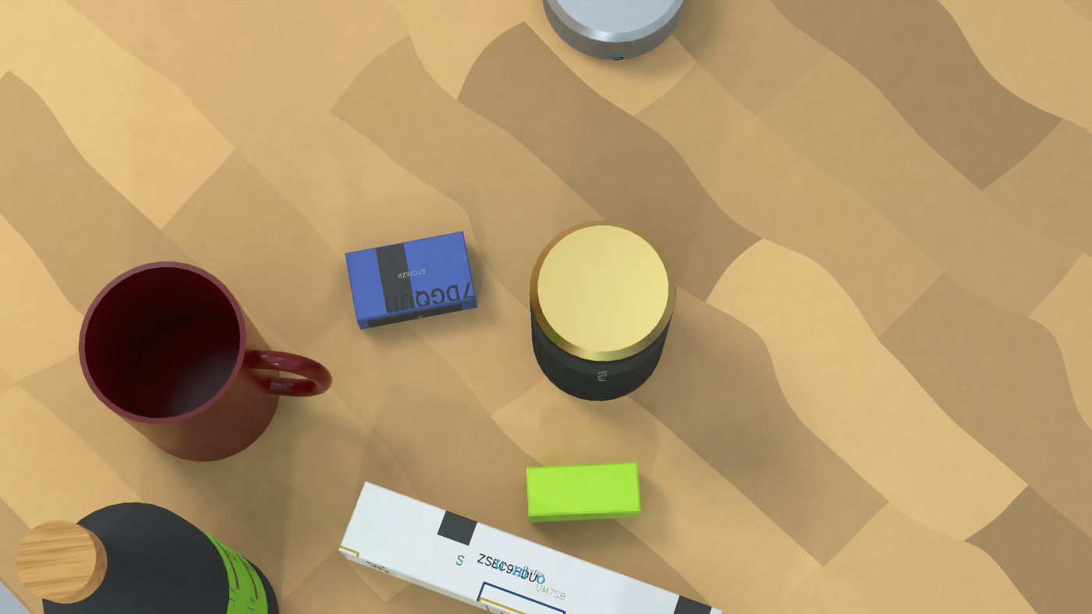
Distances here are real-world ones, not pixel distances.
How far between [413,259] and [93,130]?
0.209 metres

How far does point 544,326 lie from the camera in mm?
875

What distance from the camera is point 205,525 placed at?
0.958 m

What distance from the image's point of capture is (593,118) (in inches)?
40.05

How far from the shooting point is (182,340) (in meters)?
0.981

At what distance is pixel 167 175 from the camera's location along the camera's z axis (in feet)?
3.312

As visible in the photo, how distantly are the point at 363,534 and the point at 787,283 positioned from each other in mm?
280

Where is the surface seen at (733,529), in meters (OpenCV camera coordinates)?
(0.103, 0.122, 0.957)

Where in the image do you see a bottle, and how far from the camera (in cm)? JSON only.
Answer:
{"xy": [138, 566], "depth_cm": 71.8}

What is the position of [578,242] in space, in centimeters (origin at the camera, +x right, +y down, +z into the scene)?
(1.6, -3.3, 88.4)

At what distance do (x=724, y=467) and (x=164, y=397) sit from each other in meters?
0.315

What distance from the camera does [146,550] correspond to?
2.390ft

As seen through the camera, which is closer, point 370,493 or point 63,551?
point 63,551

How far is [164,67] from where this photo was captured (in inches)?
40.40

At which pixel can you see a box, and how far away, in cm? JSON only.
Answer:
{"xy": [410, 280], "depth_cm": 97.0}

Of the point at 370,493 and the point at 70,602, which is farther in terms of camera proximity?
the point at 370,493

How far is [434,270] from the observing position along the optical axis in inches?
38.23

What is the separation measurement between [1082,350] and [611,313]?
0.953 ft

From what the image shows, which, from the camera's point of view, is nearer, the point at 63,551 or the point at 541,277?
the point at 63,551
